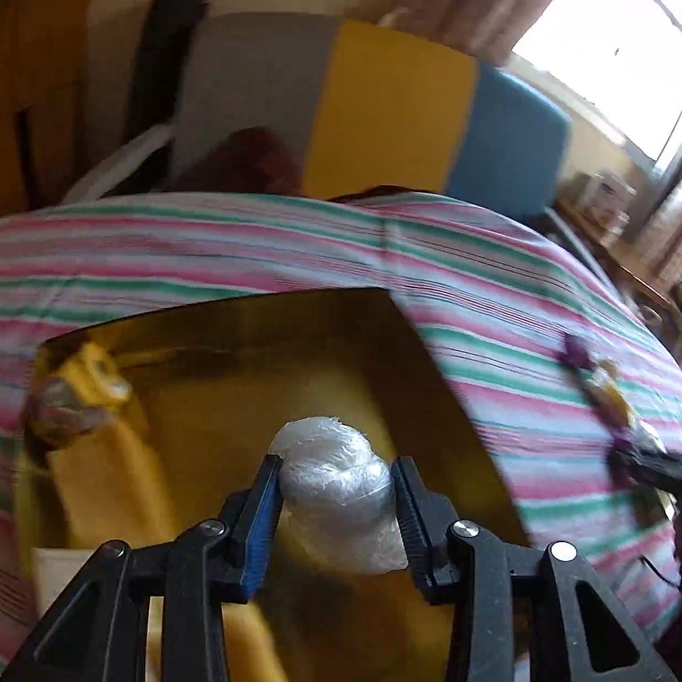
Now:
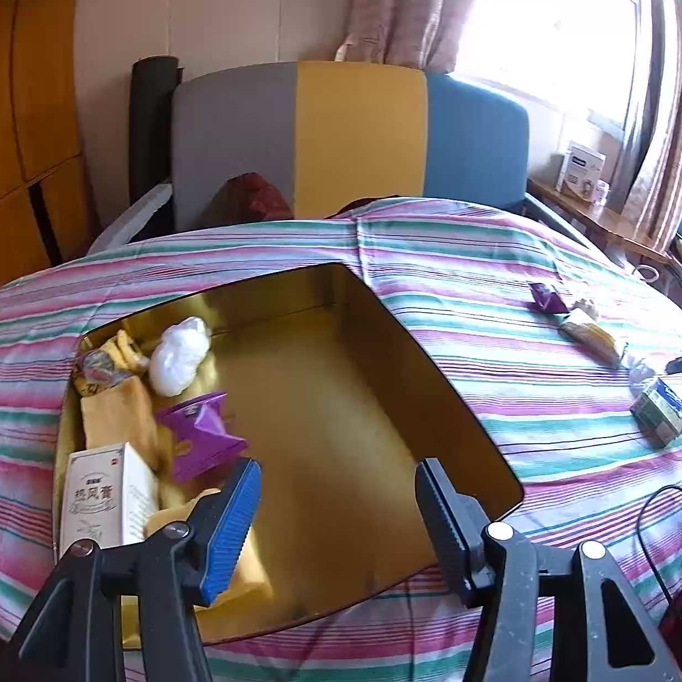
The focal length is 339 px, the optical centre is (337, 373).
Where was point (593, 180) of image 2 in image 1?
[616, 210]
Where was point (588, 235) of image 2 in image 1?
[605, 269]
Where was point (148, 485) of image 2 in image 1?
hidden
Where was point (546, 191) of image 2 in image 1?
[564, 207]
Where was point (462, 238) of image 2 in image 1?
[496, 259]
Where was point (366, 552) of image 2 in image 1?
[383, 652]
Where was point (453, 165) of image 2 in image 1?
[483, 164]
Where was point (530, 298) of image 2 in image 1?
[559, 347]
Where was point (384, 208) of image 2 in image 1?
[415, 204]
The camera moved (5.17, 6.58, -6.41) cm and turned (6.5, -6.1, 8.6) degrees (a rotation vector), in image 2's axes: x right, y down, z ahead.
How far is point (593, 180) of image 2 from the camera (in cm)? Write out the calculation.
Match in image 1: (616, 210)
Lens distortion: too large to triangulate
Estimated depth ≈ 85.5 cm
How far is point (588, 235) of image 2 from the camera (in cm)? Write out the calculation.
Match in image 1: (605, 269)
Lens distortion: too large to triangulate
Estimated depth ≈ 81.1 cm
